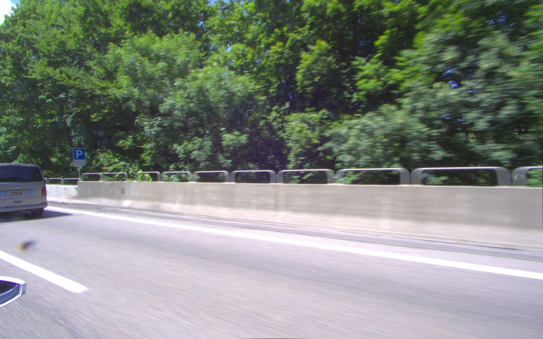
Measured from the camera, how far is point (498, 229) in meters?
5.73

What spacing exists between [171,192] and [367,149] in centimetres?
923

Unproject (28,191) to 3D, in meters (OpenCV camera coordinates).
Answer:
(-8.44, 0.56, 9.63)

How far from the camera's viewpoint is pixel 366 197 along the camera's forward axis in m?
7.14

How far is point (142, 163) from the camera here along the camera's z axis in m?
22.2

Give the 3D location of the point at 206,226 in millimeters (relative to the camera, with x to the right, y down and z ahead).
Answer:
(-1966, 1494, 8338)

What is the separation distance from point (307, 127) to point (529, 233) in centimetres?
1316

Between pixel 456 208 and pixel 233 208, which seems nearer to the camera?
pixel 456 208

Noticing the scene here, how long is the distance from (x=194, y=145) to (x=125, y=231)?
26.3 ft

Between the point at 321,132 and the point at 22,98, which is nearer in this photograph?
the point at 321,132

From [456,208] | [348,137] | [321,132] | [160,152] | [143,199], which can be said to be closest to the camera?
[456,208]

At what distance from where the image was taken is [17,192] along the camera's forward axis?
31.0ft

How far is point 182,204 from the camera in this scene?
10.7m

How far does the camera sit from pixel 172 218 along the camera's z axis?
32.3ft

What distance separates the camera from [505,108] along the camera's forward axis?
961 centimetres

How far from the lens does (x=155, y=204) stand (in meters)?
11.6

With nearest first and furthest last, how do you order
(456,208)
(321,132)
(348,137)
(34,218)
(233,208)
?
(456,208) < (233,208) < (34,218) < (348,137) < (321,132)

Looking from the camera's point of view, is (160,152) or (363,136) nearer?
(363,136)

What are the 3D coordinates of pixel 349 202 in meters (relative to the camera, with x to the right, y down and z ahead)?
(2.06, 0.71, 7.35)

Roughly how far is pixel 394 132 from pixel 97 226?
1046cm

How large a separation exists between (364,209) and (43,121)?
1302 inches

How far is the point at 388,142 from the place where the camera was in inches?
408

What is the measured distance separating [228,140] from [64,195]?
10.1 meters
